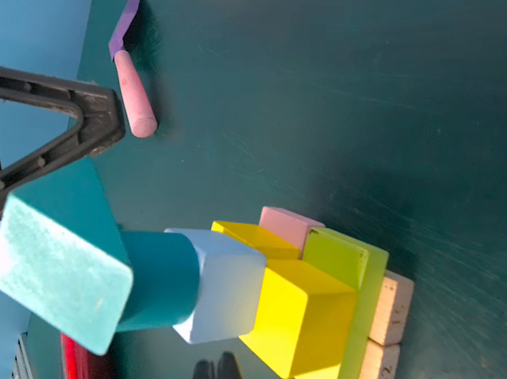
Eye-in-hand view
(1) If a vertical line is drawn on the image halfway between the teal house block at (x=62, y=269) and the teal cylinder at (x=161, y=254), is the teal house block at (x=62, y=269) to its left or right?
Solution: Left.
(2) Which would a vertical shutter slit moving right-to-left across the frame expose first, the teal house block at (x=62, y=269) or the teal cylinder at (x=161, y=254)?
Solution: The teal cylinder.
